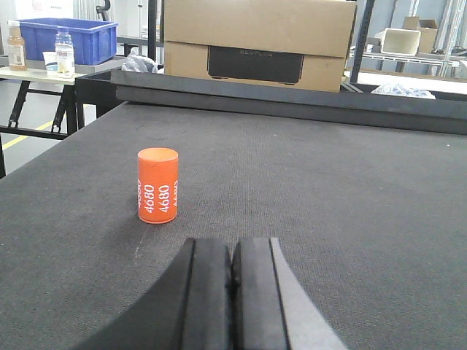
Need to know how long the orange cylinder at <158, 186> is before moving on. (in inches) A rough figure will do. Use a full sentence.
The estimate for the length of the orange cylinder at <158, 186> is 3 in.
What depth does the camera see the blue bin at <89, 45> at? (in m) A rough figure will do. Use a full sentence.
The blue bin at <89, 45> is at a depth of 1.48 m.
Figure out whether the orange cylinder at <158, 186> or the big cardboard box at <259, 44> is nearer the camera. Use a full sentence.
Checking the big cardboard box at <259, 44> against the orange cylinder at <158, 186>, the one with less depth is the orange cylinder.
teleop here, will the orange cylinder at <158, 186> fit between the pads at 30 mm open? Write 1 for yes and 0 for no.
0
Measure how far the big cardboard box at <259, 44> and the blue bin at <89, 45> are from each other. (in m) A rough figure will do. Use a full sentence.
A string stretched from the big cardboard box at <259, 44> to the blue bin at <89, 45> would measure 0.88 m.
